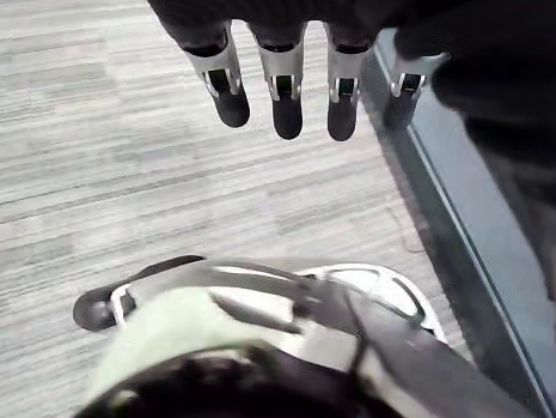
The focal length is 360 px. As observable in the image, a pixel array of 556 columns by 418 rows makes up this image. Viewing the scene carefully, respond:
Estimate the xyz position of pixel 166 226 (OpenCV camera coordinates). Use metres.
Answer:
(-0.179, 0.030, 0.634)

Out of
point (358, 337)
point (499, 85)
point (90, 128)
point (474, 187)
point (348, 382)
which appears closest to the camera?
point (499, 85)

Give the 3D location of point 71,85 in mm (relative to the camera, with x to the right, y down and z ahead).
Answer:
(-355, -214, 703)

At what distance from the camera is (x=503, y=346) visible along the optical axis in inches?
20.02

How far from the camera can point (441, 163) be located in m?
0.576

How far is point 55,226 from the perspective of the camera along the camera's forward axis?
2.027ft

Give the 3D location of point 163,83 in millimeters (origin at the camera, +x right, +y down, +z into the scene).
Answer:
(-209, -234, 727)

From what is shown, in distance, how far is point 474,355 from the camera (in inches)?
23.51

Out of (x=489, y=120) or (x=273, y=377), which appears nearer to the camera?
(x=489, y=120)

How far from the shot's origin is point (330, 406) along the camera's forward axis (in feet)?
0.402

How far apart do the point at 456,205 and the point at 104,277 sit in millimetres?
557

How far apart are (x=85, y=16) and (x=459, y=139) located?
73.1cm

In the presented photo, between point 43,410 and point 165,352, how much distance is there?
1.686 feet

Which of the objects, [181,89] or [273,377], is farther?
[181,89]

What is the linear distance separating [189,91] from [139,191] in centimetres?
21.6

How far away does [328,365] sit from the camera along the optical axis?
5.38 inches

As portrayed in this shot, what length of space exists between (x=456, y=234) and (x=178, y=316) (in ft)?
1.621

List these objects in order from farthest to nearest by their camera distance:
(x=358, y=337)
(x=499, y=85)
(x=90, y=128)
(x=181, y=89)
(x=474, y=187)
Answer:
1. (x=181, y=89)
2. (x=90, y=128)
3. (x=474, y=187)
4. (x=358, y=337)
5. (x=499, y=85)

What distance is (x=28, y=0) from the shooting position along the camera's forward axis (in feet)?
2.474

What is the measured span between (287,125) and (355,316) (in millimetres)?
96

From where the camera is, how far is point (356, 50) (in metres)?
0.131

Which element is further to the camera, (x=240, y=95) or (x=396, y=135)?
(x=396, y=135)

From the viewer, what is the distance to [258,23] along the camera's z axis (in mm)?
89
